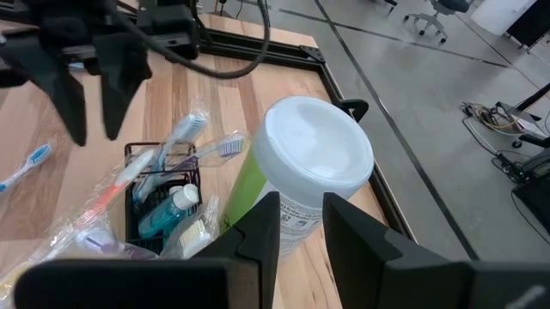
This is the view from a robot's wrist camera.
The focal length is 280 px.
camera depth of the small blue bottle located at (175,206) (feet)	1.0
camera depth of the point at (428,186) (feet)	6.8
camera depth of the point at (489,214) (feet)	6.9
camera depth of the point at (247,173) (feet)	0.9
camera depth of the point at (373,257) (feet)	0.2
camera depth of the point at (378,41) (feet)	11.4
less depth (the point at (204,78) vs the point at (356,66))	point at (204,78)
